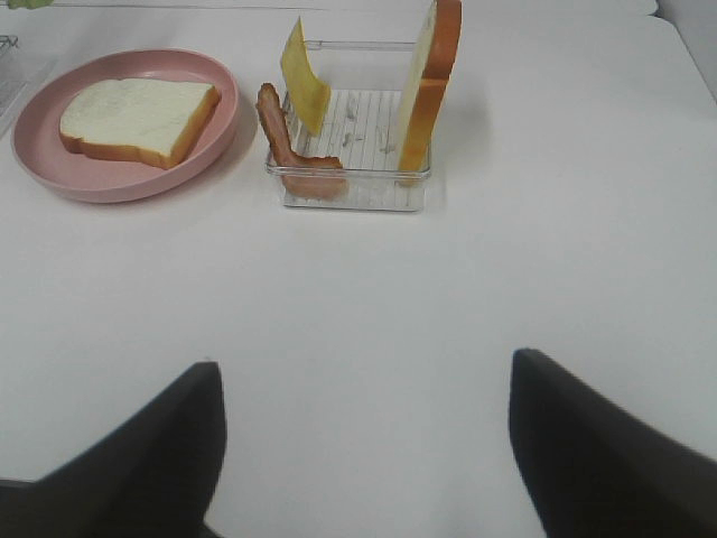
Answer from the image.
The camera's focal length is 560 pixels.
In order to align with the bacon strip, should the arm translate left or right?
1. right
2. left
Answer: 2
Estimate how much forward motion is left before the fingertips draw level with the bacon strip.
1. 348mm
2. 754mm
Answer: 1
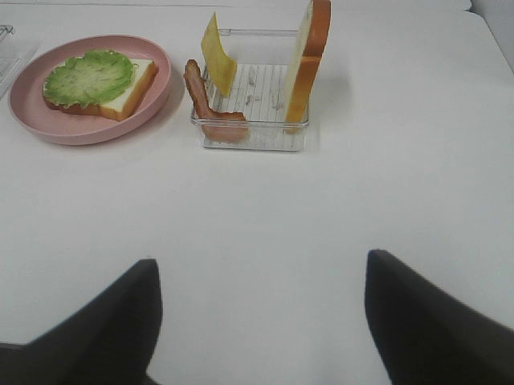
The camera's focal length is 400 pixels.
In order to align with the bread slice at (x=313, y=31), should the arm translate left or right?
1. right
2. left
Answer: 1
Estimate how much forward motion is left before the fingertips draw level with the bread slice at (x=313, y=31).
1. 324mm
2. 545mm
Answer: 1
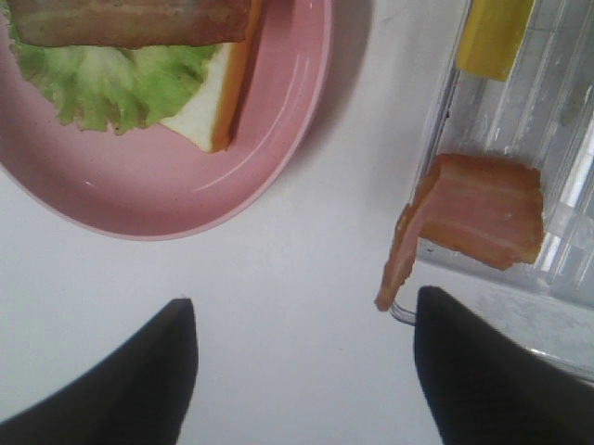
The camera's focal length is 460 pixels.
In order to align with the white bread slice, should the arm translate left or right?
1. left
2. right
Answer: 1
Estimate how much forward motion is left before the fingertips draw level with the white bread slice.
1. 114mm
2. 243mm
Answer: 1
